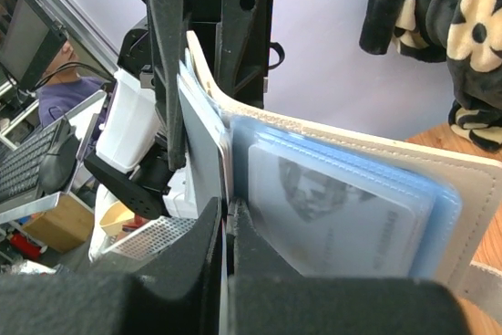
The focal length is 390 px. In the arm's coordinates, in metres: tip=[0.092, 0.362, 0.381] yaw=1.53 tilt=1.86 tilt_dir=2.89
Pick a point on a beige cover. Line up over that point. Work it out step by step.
Beige cover: pixel (484, 183)
Spot straight below the gripper: (229, 209)
Gap right in the image ~ 0.076 m
Gap up in the image ~ -0.034 m, ignoring height (the point only appears above the landing spot because of the viewpoint)
Image right, in the arm's axes = (cos(yaw), sin(yaw)) = (cos(1.53), sin(1.53)) = (0.041, 0.999)
Image up, in the arm's axes = (-sin(yaw), cos(yaw)) = (-0.999, 0.041)
Move = gap right * image right + gap up * image up = 0.076 * (0.041, 0.999) + (-0.034) * (-0.999, 0.041) = (0.037, 0.075) m
Goal = tip + move = (0.092, 0.362) + (0.037, 0.075) = (0.129, 0.437) m
Distance to move = sqrt(0.037**2 + 0.075**2) = 0.084 m
Lined up before the move (within 0.02 m)? 0.084 >= 0.02, so no
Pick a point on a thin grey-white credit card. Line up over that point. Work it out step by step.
Thin grey-white credit card: pixel (204, 146)
Spot straight below the gripper: (229, 209)
Gap right in the image ~ 0.004 m
Gap up in the image ~ 0.012 m
Image right, in the arm's axes = (cos(yaw), sin(yaw)) = (cos(1.53), sin(1.53)) = (0.041, 0.999)
Image up, in the arm's axes = (-sin(yaw), cos(yaw)) = (-0.999, 0.041)
Move = gap right * image right + gap up * image up = 0.004 * (0.041, 0.999) + 0.012 * (-0.999, 0.041) = (-0.012, 0.004) m
Goal = tip + move = (0.092, 0.362) + (-0.012, 0.004) = (0.080, 0.366) m
Distance to move = sqrt((-0.012)**2 + 0.004**2) = 0.013 m
Lined up before the move (within 0.02 m)? 0.013 < 0.02, so yes
